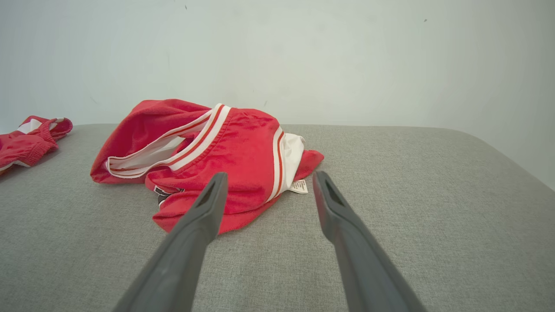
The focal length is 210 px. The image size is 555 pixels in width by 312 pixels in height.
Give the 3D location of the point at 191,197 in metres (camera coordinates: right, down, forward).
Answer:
(-0.091, 0.027, 0.224)

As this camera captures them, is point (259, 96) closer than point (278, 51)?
No

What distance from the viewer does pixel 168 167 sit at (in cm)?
25.0

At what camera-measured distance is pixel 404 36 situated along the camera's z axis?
1.587 feet

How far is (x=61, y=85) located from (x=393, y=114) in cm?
103.3

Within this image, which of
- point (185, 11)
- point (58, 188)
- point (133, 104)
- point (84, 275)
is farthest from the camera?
point (133, 104)

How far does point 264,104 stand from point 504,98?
637 mm

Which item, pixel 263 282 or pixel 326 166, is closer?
pixel 263 282

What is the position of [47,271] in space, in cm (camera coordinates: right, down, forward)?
(-23.3, 10.0, 20.0)

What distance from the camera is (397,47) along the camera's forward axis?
0.50 m

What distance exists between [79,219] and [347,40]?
610 millimetres

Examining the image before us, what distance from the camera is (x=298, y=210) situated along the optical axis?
0.24 m

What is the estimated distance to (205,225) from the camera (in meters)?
0.08

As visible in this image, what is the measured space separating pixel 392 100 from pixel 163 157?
1.857ft

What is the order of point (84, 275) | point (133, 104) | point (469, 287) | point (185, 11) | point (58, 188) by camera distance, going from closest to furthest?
point (469, 287)
point (84, 275)
point (58, 188)
point (185, 11)
point (133, 104)

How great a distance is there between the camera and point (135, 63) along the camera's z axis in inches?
23.36

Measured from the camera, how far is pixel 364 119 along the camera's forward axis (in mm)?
600

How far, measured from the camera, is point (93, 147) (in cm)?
39.0

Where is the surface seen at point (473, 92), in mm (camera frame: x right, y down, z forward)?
(503, -206, 526)

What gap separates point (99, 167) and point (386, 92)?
2.050 ft

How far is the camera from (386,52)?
0.51 metres

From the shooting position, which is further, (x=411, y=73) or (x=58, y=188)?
(x=411, y=73)

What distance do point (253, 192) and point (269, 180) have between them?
21 mm
